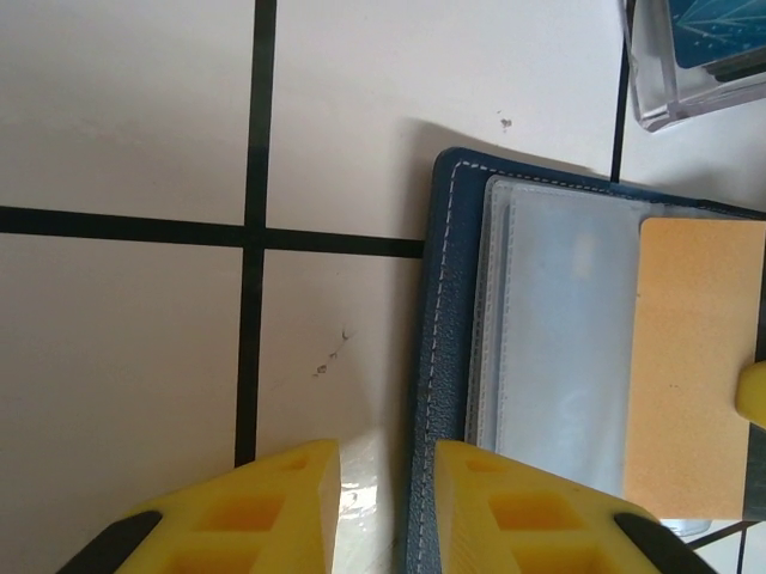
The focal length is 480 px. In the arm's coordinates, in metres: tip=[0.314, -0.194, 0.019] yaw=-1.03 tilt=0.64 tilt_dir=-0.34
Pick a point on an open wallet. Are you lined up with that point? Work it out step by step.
Open wallet: pixel (445, 359)
Spot straight below the gripper: (363, 444)
Offset right in the picture ≈ 0.015 m
Offset up in the picture ≈ 0.019 m
Picture right, in the arm's axes = (cos(yaw), sin(yaw)) = (cos(-1.03), sin(-1.03)) = (0.515, -0.857)
Picture up, in the arm's axes = (-sin(yaw), cos(yaw)) = (0.857, 0.515)
Move = offset right × picture right + offset up × picture up = 0.015 × (0.515, -0.857) + 0.019 × (0.857, 0.515) = (0.024, -0.003) m
Target = tip + move = (0.314, -0.194) + (0.024, -0.003) = (0.338, -0.197) m
Distance to move = √(0.024² + (-0.003)²) = 0.024 m
Lined up (within 0.02 m)? 0.024 ≥ 0.02, so no
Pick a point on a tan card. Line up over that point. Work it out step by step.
Tan card: pixel (694, 359)
Spot straight below the gripper: (363, 444)
Offset right in the picture ≈ 0.095 m
Offset up in the picture ≈ 0.012 m
Picture right, in the arm's axes = (cos(yaw), sin(yaw)) = (cos(-1.03), sin(-1.03)) = (0.515, -0.857)
Picture up, in the arm's axes = (-sin(yaw), cos(yaw)) = (0.857, 0.515)
Move = offset right × picture right + offset up × picture up = 0.095 × (0.515, -0.857) + 0.012 × (0.857, 0.515) = (0.059, -0.075) m
Target = tip + move = (0.314, -0.194) + (0.059, -0.075) = (0.373, -0.269) m
Distance to move = √(0.059² + (-0.075)²) = 0.095 m
Lined up before moving (within 0.02 m)? 0.095 ≥ 0.02, so no
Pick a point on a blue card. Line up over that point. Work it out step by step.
Blue card: pixel (718, 30)
Spot straight below the gripper: (363, 444)
Offset right in the picture ≈ 0.090 m
Offset up in the picture ≈ 0.098 m
Picture right, in the arm's axes = (cos(yaw), sin(yaw)) = (cos(-1.03), sin(-1.03)) = (0.515, -0.857)
Picture up, in the arm's axes = (-sin(yaw), cos(yaw)) = (0.857, 0.515)
Move = offset right × picture right + offset up × picture up = 0.090 × (0.515, -0.857) + 0.098 × (0.857, 0.515) = (0.130, -0.027) m
Target = tip + move = (0.314, -0.194) + (0.130, -0.027) = (0.444, -0.221) m
Distance to move = √(0.130² + (-0.027)²) = 0.133 m
Lined up before moving (within 0.02 m)? 0.133 ≥ 0.02, so no
